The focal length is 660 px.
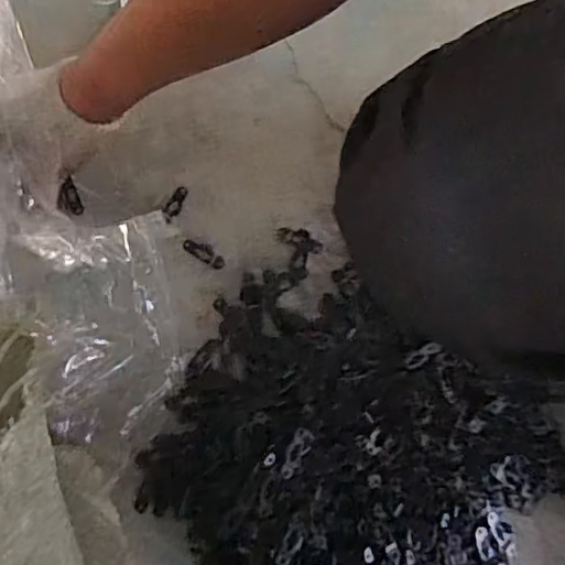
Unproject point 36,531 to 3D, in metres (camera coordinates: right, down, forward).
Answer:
(-0.127, 0.127, 0.332)

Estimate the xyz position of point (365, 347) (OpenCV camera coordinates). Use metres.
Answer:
(0.073, 0.059, 0.640)

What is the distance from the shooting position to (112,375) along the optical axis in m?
0.59

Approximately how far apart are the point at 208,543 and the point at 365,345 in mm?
227

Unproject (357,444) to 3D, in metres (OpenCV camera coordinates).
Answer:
(0.062, 0.142, 0.607)

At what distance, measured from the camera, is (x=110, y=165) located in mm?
637

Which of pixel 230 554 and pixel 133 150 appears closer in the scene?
pixel 230 554

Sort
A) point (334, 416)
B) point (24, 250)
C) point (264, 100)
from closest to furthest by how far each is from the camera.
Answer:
point (24, 250) < point (334, 416) < point (264, 100)

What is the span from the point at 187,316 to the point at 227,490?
6.23 inches

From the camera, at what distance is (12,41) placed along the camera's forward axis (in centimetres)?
46.0

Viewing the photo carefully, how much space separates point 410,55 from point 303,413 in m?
0.39

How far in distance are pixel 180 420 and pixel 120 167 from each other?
0.822 ft

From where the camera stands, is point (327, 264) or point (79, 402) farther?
point (327, 264)

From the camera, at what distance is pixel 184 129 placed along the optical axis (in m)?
0.66

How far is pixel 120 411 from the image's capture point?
597 mm

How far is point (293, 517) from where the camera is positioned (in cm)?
57.3

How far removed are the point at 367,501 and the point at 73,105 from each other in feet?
1.34

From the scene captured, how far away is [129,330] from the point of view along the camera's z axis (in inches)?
23.49

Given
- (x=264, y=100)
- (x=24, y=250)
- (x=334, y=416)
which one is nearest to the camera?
(x=24, y=250)

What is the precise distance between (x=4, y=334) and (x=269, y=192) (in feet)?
1.10

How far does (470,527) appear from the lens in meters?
0.60

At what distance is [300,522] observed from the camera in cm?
57.3

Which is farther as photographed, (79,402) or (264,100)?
(264,100)
